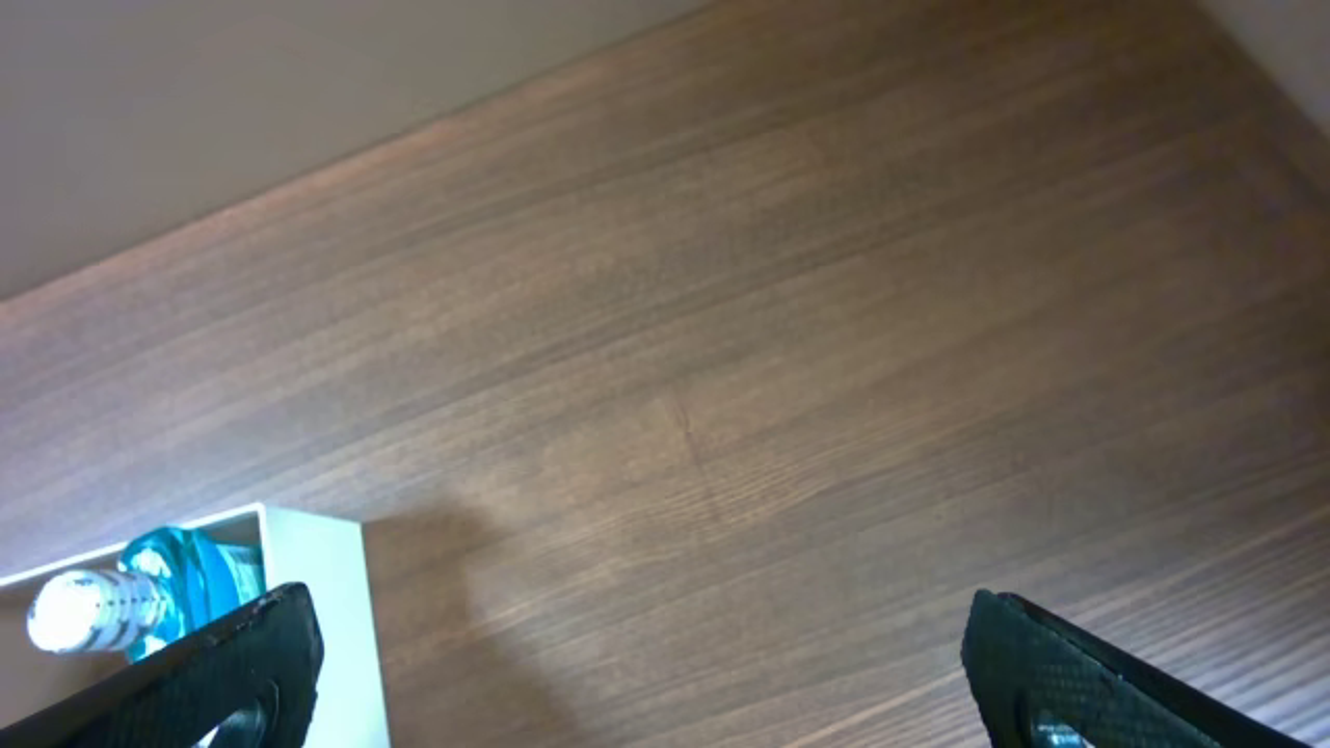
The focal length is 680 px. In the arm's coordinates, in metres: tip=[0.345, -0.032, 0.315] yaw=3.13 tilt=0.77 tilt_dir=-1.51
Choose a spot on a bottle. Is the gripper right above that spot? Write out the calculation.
Bottle: at (188, 578)
Going straight down, the gripper lands at: (699, 610)
Gap right in the image ≈ -0.235 m
Gap up in the image ≈ 0.010 m
Image right, in the arm's axes = (cos(yaw), sin(yaw)) = (cos(3.13), sin(3.13)) = (-1.000, 0.012)
Image up, in the arm's axes = (-sin(yaw), cos(yaw)) = (-0.012, -1.000)
Move = gap right · image right + gap up · image up = -0.235 · (-1.000, 0.012) + 0.010 · (-0.012, -1.000) = (0.235, -0.013) m
Target = tip + move = (0.345, -0.032) + (0.235, -0.013) = (0.580, -0.045) m
Length of the move = √(0.235² + (-0.013)²) = 0.235 m
Lined up (within 0.02 m)? 0.235 ≥ 0.02, so no
